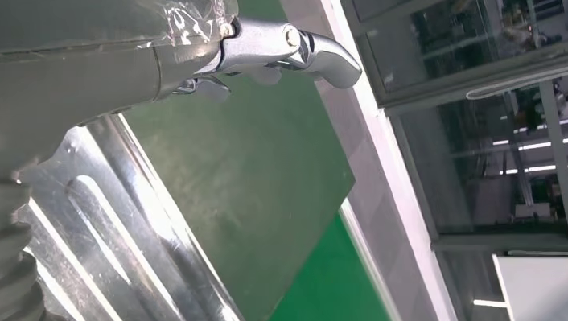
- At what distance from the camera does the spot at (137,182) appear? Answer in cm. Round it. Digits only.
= 29
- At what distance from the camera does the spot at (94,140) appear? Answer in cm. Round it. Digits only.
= 27
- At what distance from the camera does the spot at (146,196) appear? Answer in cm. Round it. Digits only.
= 30
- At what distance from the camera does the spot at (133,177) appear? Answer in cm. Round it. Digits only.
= 29
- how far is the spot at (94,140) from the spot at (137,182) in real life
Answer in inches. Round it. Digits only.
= 2
